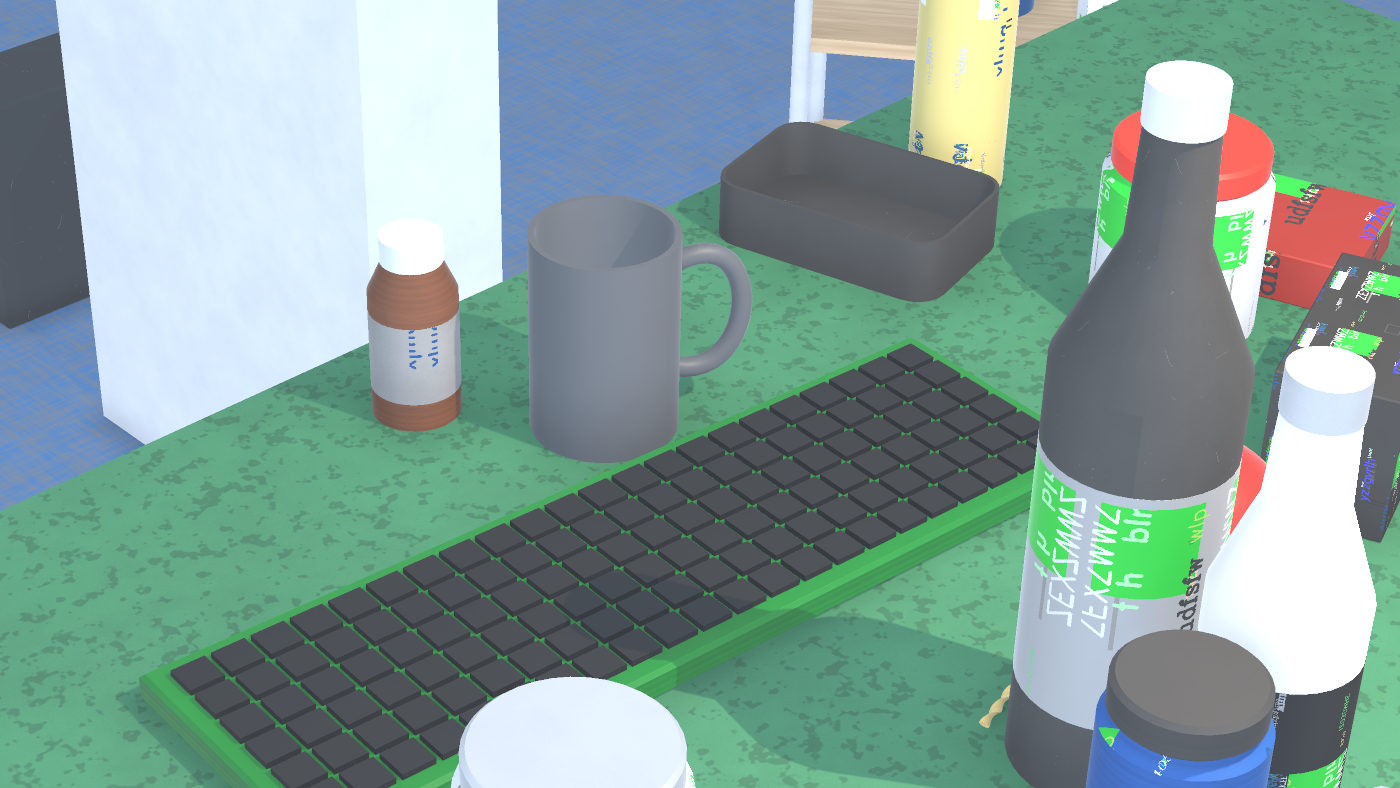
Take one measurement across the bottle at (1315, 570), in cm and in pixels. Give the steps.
Actual size ≈ 5.3 cm
Endpoints: (1219, 551), (1371, 581)
Size in the image = √((1371 - 1219)² + (581 - 551)²) = 155 px
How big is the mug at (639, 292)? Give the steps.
Actual size ≈ 12.0 cm
Endpoints: (638, 199), (641, 455)
Size in the image = √((641 - 638)² + (455 - 199)²) = 256 px
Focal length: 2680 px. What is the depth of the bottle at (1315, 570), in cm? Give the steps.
Distance from the camera = focal length × actual size / size in the image = 2680 × 5.3 / 155 = 91.6 cm
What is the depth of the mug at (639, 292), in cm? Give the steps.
Distance from the camera = focal length × actual size / size in the image = 2680 × 12.0 / 256 = 125.6 cm
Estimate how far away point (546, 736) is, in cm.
92.4
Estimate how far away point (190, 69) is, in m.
2.356
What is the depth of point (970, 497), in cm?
120.9
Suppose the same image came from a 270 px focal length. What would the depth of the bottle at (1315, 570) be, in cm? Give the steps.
Distance from the camera = focal length × actual size / size in the image = 270 × 5.3 / 155 = 9.2 cm
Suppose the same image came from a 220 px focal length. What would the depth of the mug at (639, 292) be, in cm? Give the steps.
Distance from the camera = focal length × actual size / size in the image = 220 × 12.0 / 256 = 10.3 cm
